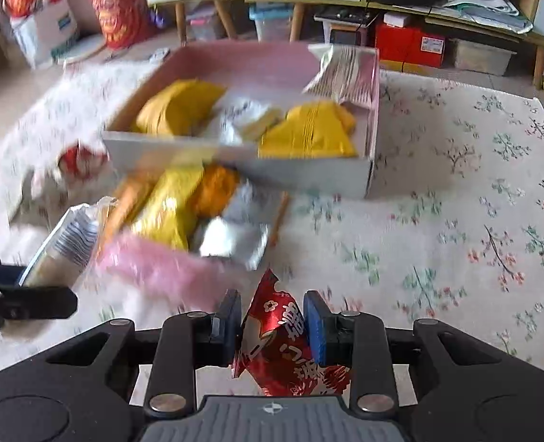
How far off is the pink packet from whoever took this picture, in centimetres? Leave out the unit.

23.0

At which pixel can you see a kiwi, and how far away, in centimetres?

can't see any kiwi

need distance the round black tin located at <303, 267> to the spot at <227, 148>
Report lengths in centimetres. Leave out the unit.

not visible

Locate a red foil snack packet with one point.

<285, 350>

